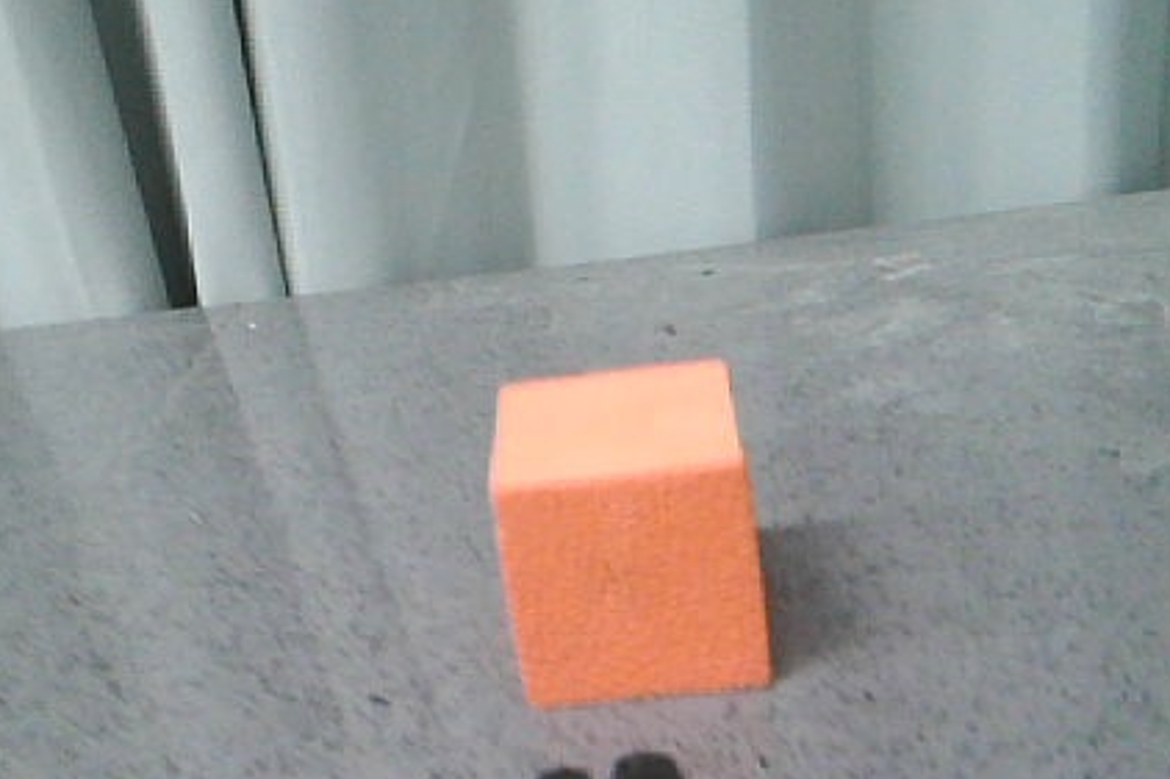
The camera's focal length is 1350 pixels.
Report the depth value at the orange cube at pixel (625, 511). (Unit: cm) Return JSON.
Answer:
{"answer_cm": 30.7}
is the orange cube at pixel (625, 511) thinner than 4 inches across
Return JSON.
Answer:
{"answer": true}
